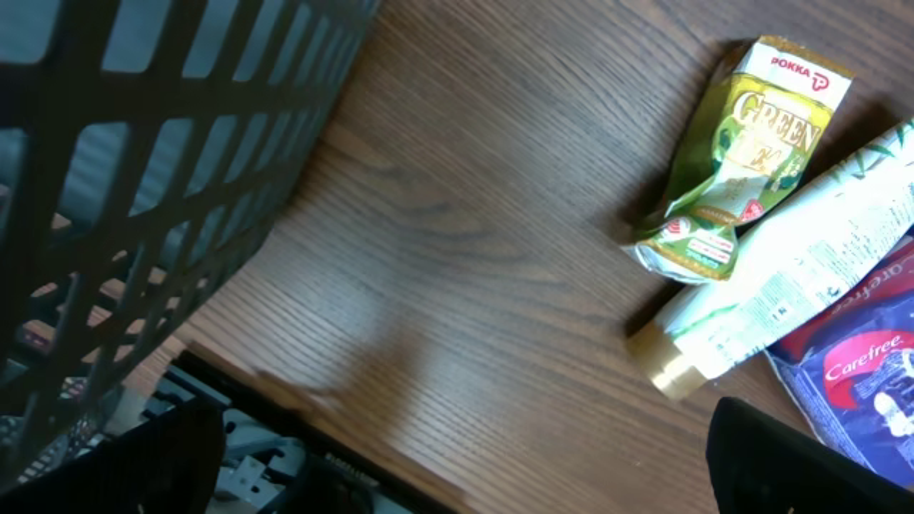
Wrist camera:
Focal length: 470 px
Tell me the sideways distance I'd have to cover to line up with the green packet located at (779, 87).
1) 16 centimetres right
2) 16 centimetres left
1)

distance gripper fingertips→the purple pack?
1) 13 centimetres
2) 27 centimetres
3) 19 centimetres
2)

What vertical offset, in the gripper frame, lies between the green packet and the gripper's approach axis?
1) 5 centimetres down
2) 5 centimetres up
2)

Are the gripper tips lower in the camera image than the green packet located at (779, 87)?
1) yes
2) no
1)

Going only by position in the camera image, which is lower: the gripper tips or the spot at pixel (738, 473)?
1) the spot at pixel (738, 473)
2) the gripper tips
1)

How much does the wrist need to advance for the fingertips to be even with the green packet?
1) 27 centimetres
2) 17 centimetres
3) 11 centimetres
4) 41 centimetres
2)

